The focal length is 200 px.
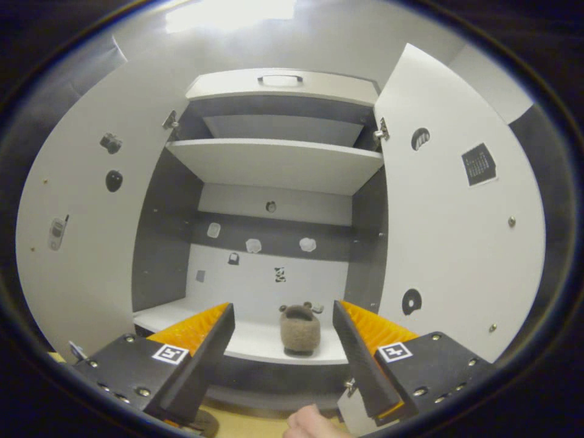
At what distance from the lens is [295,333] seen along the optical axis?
27.8cm

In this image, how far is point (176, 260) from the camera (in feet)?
1.547

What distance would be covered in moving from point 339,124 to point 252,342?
650mm

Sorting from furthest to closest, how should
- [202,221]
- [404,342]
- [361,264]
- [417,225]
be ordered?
1. [202,221]
2. [361,264]
3. [417,225]
4. [404,342]

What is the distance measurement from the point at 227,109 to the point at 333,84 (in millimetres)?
300

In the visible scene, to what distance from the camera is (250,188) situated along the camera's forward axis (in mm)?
609

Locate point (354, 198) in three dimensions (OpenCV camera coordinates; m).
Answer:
(0.198, -0.075, 0.588)

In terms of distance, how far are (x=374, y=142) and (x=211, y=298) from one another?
66.5 centimetres

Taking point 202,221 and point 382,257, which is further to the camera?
point 202,221

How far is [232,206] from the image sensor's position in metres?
0.592

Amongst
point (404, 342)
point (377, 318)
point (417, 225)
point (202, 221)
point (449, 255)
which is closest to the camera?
point (404, 342)

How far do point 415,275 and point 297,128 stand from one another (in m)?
0.519

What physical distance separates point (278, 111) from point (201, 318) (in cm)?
53.1

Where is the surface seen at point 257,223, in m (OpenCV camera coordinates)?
(-0.105, 0.015, 0.580)

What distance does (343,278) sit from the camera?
54.5 cm

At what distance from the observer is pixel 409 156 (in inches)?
9.82

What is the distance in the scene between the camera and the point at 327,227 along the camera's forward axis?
58.1cm

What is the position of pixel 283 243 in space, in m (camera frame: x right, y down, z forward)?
(-0.026, 0.082, 0.567)

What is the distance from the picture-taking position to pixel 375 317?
0.355 ft

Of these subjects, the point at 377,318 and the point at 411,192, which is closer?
the point at 377,318

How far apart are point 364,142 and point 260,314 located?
0.632m

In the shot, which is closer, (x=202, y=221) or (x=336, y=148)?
(x=336, y=148)

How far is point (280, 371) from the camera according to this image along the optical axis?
0.276m
